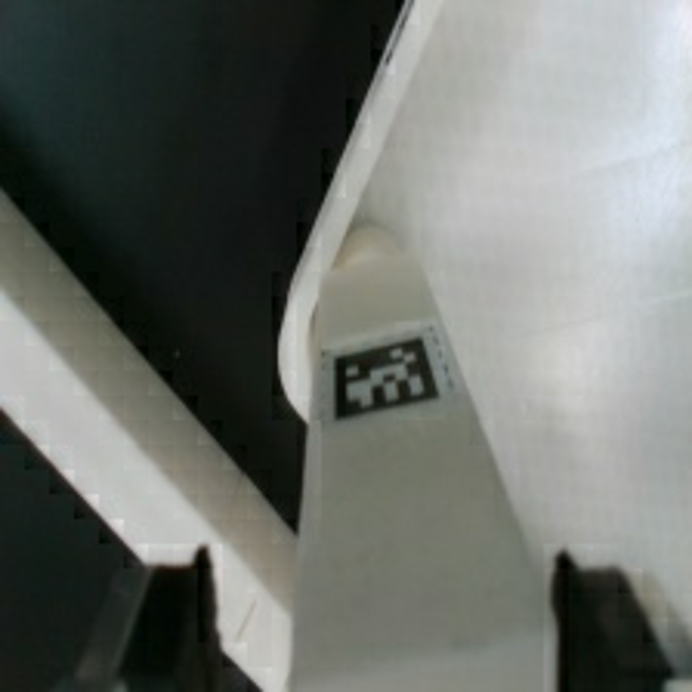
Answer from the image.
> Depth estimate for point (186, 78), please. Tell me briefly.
The range from the camera to point (186, 78) is 17.1 centimetres.
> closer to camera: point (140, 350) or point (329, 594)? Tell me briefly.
Between point (140, 350) and point (329, 594), the one that comes first in depth is point (329, 594).
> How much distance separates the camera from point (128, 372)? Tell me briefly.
Point (128, 372) appears at a camera distance of 18.1 centimetres.
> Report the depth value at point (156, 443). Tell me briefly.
The range from the camera to point (156, 443) is 17.6 centimetres.
